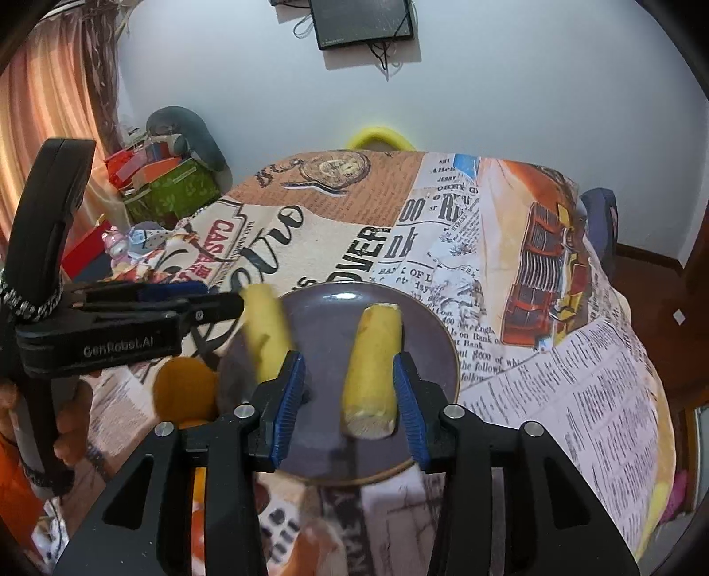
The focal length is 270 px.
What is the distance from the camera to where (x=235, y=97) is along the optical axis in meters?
1.06

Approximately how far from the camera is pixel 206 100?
42.83 inches

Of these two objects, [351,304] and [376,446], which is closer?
[376,446]

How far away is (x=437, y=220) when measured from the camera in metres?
0.33

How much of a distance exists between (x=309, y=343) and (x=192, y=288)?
0.11 metres

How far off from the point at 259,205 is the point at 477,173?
0.37 metres

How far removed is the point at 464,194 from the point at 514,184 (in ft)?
0.30

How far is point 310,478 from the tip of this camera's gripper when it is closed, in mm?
81

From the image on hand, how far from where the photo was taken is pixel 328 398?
0.20 meters

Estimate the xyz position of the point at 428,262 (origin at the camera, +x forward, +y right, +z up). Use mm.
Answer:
(298, 93, 35)

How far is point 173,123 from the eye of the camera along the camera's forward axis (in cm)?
105.1

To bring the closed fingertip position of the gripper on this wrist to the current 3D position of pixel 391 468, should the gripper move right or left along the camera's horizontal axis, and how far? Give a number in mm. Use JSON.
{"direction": "right", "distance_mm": 27}

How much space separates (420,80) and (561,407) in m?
1.19

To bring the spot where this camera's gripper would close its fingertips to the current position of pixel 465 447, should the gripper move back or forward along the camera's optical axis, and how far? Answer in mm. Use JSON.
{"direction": "back", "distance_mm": 69}

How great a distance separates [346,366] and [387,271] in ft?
0.42

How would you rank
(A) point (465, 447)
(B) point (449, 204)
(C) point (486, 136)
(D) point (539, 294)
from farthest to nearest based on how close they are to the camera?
(C) point (486, 136) → (B) point (449, 204) → (D) point (539, 294) → (A) point (465, 447)

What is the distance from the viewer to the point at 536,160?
2.931ft

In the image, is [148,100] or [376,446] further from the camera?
[148,100]

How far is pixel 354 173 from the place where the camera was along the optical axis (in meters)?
0.46

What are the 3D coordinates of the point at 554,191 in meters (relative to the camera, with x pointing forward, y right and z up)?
(0.330, 0.341, 0.168)

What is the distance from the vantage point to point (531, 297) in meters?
0.23

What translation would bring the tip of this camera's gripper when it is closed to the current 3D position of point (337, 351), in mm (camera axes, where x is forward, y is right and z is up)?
(103, -8, -12)

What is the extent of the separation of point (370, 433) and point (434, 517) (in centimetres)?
7.6

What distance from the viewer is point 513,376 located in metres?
0.18

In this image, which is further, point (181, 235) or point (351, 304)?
point (181, 235)

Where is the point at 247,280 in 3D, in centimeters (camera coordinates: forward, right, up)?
(32.2, -12.0, 1.6)

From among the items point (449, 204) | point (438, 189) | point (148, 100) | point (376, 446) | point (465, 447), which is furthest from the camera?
point (148, 100)
